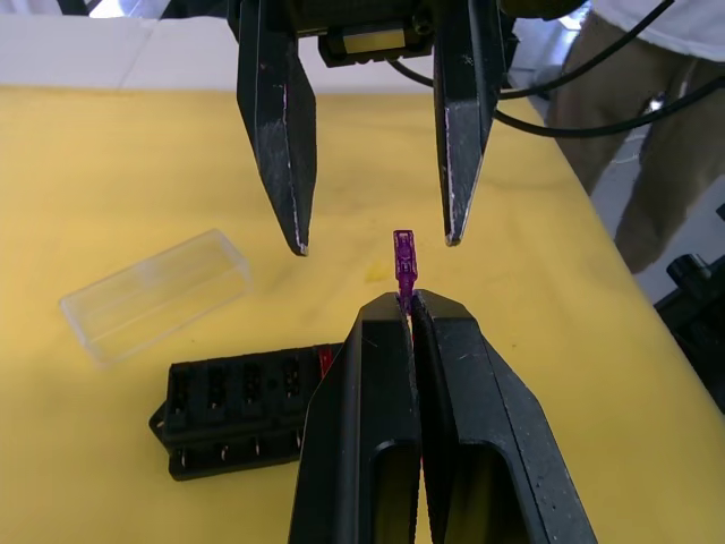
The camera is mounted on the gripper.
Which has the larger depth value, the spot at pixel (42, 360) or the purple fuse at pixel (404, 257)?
The spot at pixel (42, 360).
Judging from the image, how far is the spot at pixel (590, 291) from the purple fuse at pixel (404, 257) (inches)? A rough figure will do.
~9 in.
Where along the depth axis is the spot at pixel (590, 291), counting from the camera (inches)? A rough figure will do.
~11 in.
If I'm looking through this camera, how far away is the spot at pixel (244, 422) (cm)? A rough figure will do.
~18 cm.
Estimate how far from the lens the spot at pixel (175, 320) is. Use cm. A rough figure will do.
~24 cm.
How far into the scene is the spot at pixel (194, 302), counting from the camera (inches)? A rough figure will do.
~10 in.
